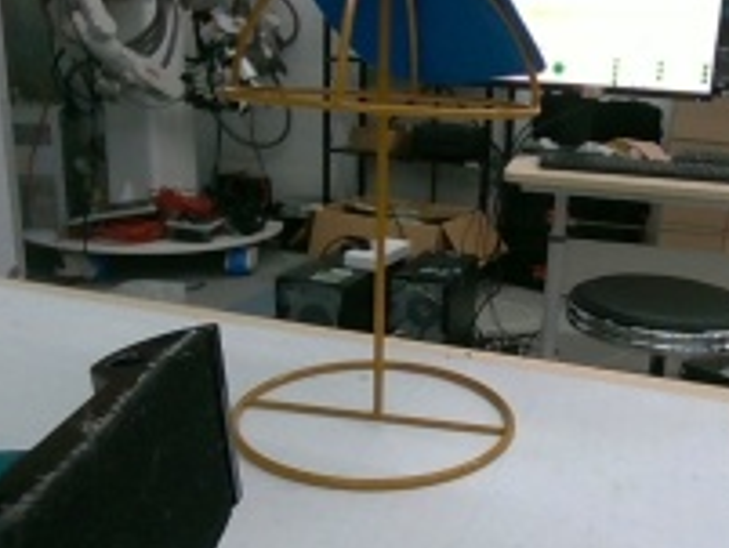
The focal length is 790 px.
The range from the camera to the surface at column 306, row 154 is 3.6 m.
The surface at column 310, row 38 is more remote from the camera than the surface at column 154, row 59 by 0.6 m.
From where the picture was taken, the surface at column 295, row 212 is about 3.5 m away.
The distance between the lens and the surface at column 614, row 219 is 2.7 m.
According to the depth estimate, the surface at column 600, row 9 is 1.7 m from the camera.
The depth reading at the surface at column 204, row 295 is 2.8 m.
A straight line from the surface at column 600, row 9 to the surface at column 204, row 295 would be 1.7 m long.
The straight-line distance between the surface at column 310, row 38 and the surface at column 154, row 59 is 0.8 m.
